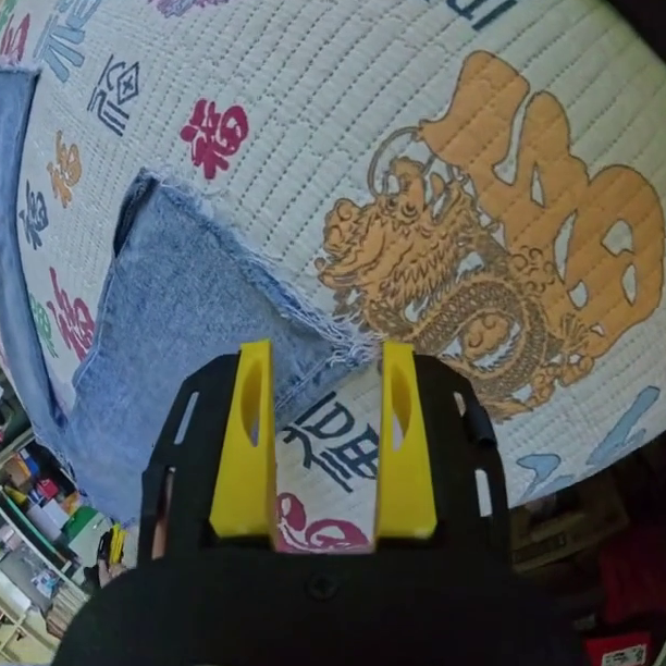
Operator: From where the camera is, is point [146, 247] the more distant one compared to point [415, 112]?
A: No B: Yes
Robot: B
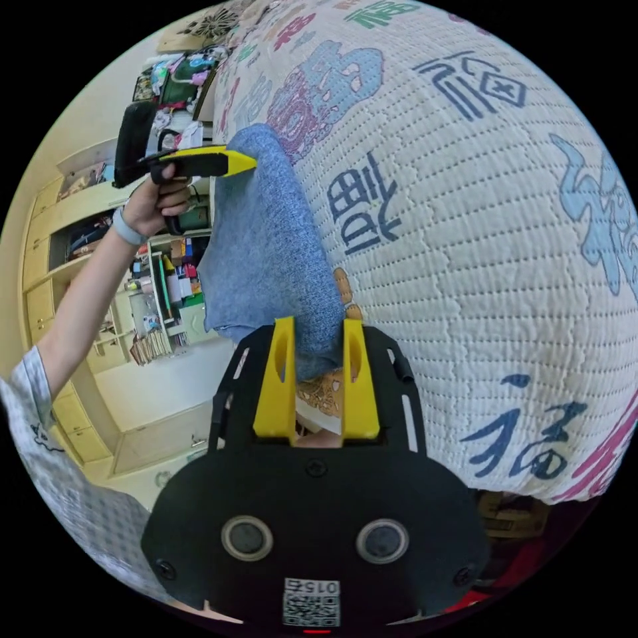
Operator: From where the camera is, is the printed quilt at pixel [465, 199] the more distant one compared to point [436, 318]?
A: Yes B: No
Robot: B
